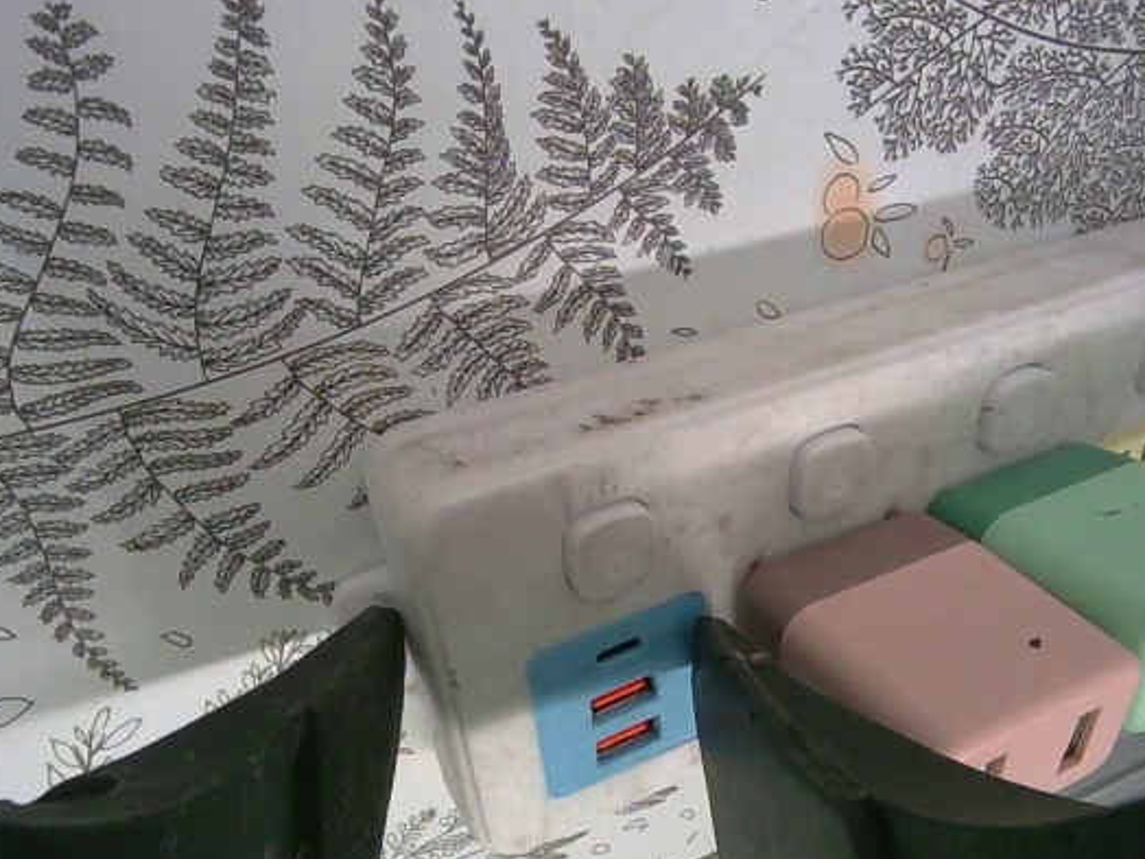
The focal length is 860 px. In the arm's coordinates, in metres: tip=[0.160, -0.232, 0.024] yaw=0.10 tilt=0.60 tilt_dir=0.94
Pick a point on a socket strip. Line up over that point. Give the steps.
Socket strip: pixel (1095, 335)
Spot straight below the gripper: (542, 629)
Gap right in the picture ≈ 0.105 m
Gap up in the picture ≈ 0.045 m
Picture right, in the arm's axes = (cos(yaw), sin(yaw)) = (cos(0.10), sin(0.10)) = (0.995, 0.100)
Picture up, in the arm's axes = (-sin(yaw), cos(yaw)) = (-0.100, 0.995)
Move = gap right × picture right + gap up × picture up = 0.105 × (0.995, 0.100) + 0.045 × (-0.100, 0.995) = (0.100, 0.055) m
Target = tip + move = (0.160, -0.232) + (0.100, 0.055) = (0.260, -0.177) m
Distance to move = √(0.100² + 0.055²) = 0.114 m
Lined up to begin with (within 0.02 m)? 0.114 ≥ 0.02, so no
